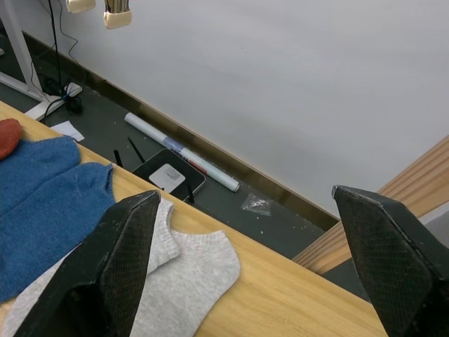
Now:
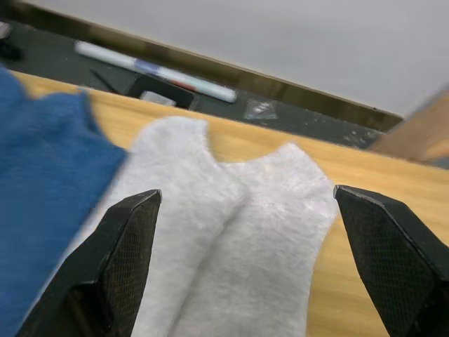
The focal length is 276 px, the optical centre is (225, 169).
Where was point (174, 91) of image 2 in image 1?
[188, 170]
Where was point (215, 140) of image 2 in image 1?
[176, 215]
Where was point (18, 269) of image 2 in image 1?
[36, 254]
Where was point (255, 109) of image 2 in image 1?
[252, 202]
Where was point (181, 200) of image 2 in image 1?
hidden
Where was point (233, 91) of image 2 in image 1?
[237, 183]
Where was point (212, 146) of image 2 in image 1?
[172, 219]
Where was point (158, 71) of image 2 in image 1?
[181, 150]
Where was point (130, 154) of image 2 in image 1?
hidden
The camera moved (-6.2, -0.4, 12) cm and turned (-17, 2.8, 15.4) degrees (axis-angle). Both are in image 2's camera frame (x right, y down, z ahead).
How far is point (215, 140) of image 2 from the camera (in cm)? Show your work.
In image 1: (176, 215)
Lens distortion: small
Without the rotation = (176, 215) rotated by (17, -2.8, -15.4) degrees = (166, 147)
Shift in x = 166 - 215 = -49 px
Pixels from centre = 166 - 225 = -59 px
Depth = (focal length * move right - pixels from centre * move ahead) / shift = (276 * (-6.2) - (-59) * 12) / (-49) = (-1711.2 - (-708)) / (-49) = -1003.2 / (-49) = 20.5 cm
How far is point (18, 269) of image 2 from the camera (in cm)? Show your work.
In image 1: (36, 254)
Lens distortion: small
Without the rotation = (36, 254) rotated by (17, -2.8, -15.4) degrees = (48, 218)
Shift in y = 218 - 269 = -51 px
Pixels from centre = 218 - 169 = 49 px
Depth = (focal length * move down - pixels from centre * move ahead) / shift = (276 * (-0.4) - 49 * 12) / (-51) = (-110.4 - 588) / (-51) = -698.4 / (-51) = 13.7 cm
